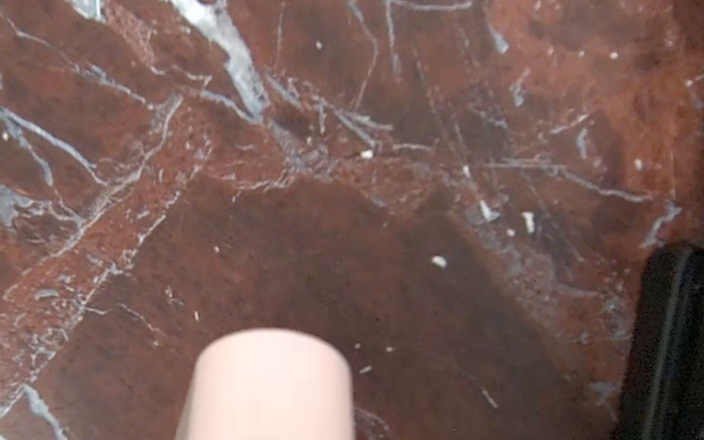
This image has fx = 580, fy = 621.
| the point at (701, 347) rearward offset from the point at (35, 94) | 1.1 in |
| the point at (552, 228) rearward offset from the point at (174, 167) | 1.2 in |
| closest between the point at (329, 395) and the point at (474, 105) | the point at (329, 395) |
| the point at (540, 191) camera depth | 6.7 in |
